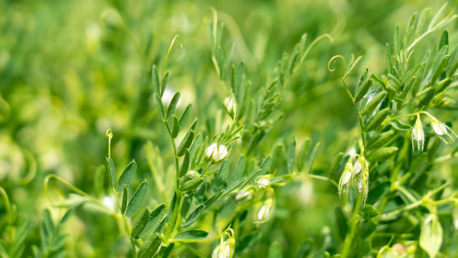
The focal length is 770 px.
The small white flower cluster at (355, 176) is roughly 9 mm across.
